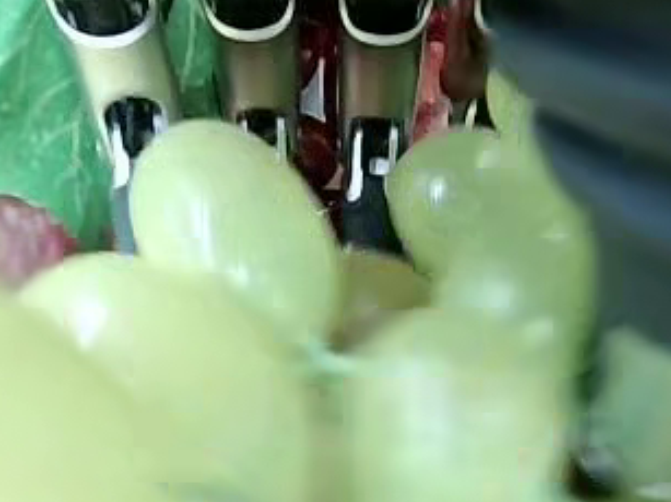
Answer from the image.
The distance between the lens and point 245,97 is fourteen centimetres.
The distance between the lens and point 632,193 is five centimetres.
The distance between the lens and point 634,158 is five centimetres.
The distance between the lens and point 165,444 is six centimetres.
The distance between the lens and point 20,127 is fourteen centimetres.
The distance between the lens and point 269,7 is thirteen centimetres.
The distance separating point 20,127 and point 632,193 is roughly twelve centimetres.
